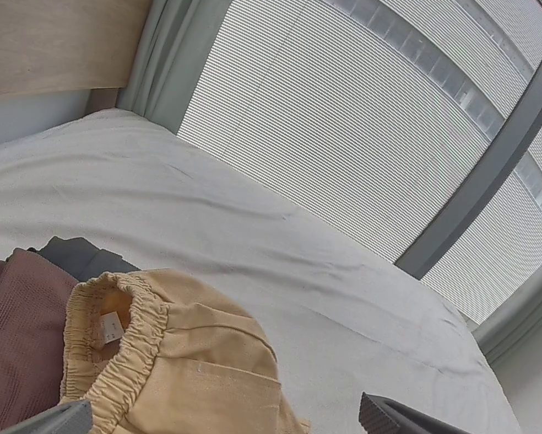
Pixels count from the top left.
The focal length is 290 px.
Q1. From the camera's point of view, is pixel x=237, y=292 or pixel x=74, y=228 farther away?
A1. pixel x=237, y=292

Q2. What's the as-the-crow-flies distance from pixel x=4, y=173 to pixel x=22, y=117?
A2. 25.5 centimetres

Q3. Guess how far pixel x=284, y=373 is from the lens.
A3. 39.9 centimetres

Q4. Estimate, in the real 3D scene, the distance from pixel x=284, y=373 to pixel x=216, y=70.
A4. 113.5 centimetres

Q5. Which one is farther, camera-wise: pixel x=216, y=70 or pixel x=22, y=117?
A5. pixel x=216, y=70

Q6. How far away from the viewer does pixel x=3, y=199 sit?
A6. 33.4 centimetres

